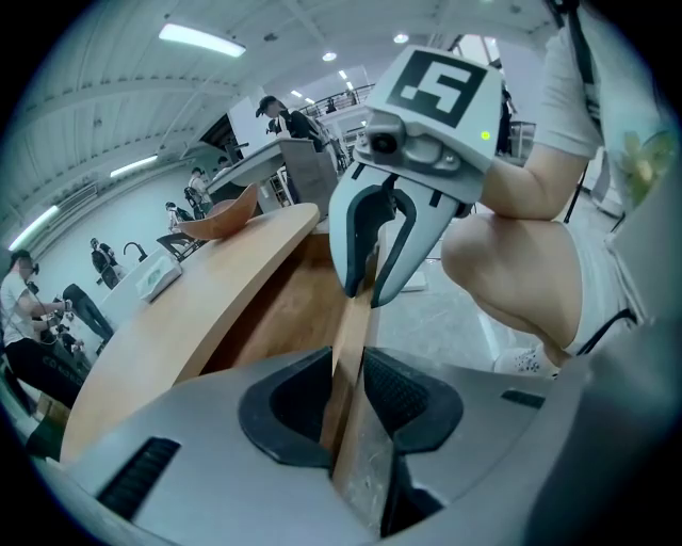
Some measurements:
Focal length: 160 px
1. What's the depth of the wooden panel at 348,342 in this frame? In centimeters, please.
10.7 centimeters
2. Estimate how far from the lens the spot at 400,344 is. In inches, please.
19.8 inches
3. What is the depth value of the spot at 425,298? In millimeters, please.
623 millimeters
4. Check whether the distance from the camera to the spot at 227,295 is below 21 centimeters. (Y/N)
Y
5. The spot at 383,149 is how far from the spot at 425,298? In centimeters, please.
64.5 centimeters
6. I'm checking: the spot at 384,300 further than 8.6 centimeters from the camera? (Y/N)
Y
